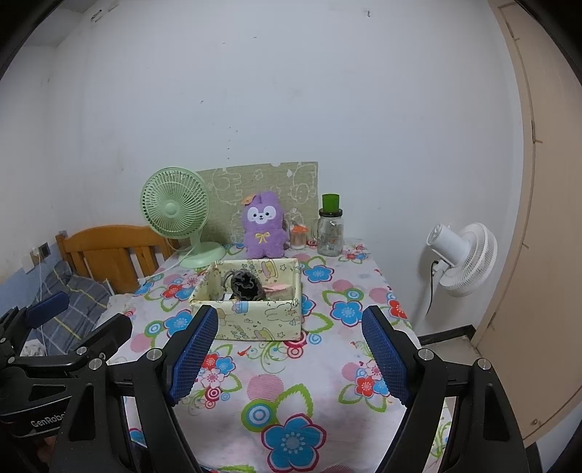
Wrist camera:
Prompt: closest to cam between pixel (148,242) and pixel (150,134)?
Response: pixel (150,134)

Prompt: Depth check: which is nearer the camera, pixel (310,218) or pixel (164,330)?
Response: pixel (164,330)

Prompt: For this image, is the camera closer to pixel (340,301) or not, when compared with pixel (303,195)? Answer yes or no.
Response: yes

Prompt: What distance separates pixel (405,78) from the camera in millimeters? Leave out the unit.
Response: 548

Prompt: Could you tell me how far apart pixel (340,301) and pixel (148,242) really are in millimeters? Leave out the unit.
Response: 783

